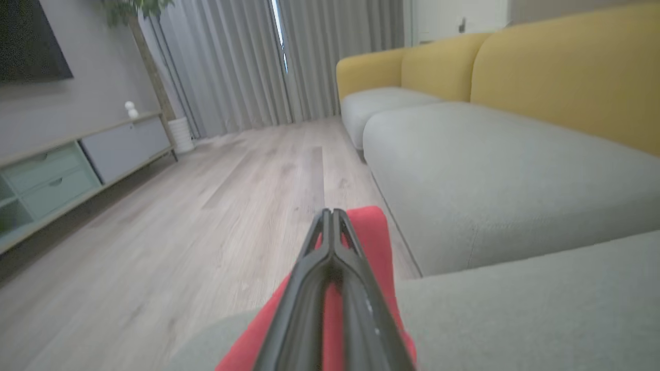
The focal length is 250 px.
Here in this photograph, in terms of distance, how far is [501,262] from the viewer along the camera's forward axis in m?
0.456

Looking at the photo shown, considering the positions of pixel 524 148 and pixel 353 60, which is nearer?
pixel 524 148

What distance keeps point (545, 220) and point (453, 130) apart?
46.8 cm

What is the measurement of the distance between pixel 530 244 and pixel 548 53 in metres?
0.832

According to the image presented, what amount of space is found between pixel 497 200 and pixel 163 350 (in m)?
0.924

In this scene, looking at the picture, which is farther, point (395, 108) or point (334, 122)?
point (334, 122)

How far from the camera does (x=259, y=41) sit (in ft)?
9.701

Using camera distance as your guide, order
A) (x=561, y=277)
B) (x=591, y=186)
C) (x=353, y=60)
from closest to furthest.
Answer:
(x=561, y=277) < (x=591, y=186) < (x=353, y=60)

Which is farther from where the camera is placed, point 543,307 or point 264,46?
point 264,46

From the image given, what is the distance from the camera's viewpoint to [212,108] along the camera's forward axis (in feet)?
10.651

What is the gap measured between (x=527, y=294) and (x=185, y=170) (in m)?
2.446

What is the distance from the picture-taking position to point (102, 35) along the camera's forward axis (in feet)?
6.968

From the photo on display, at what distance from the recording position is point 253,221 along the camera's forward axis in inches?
48.74

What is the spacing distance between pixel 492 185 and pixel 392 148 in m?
0.440

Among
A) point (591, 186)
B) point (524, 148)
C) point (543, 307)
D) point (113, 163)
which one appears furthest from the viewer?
point (113, 163)

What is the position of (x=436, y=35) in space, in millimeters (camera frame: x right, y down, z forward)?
(954, -1466, 2226)

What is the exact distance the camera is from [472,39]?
133.5 cm

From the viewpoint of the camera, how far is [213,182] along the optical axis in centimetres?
181.8

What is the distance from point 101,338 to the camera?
2.455 feet

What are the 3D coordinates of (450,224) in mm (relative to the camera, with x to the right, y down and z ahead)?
(243, 55, 508)

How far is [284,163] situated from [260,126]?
5.653 ft

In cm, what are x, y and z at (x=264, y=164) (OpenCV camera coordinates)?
(-52.7, -26.6, 200.7)

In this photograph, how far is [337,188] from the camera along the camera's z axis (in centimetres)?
141.7
